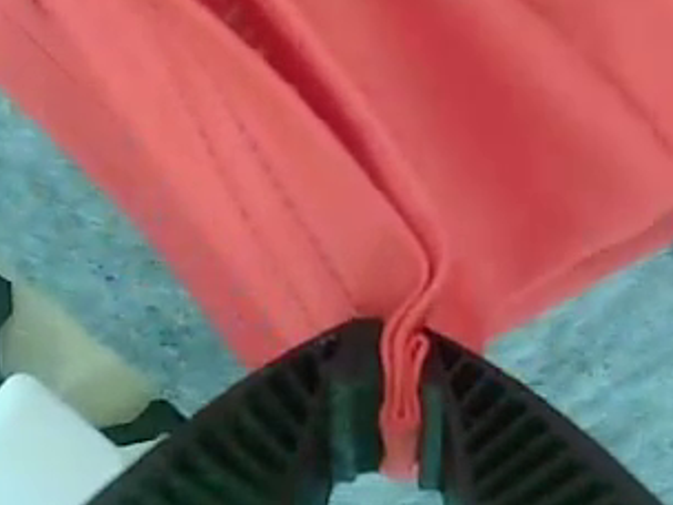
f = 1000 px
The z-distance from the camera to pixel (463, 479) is 0.104m.
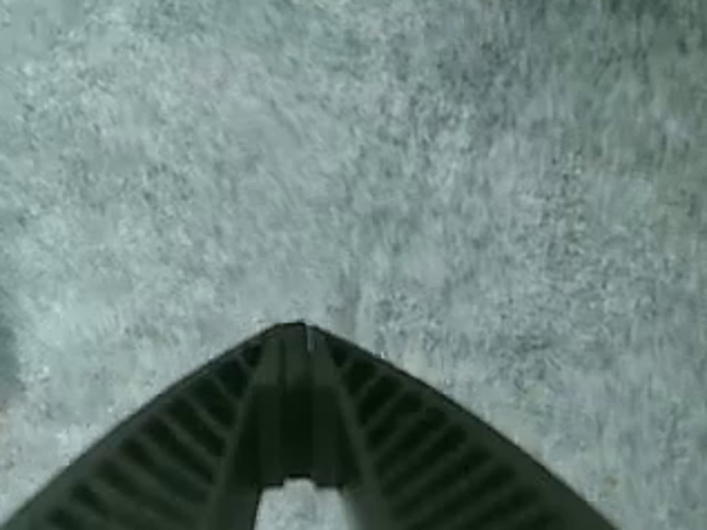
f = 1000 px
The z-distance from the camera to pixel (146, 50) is 0.222m.
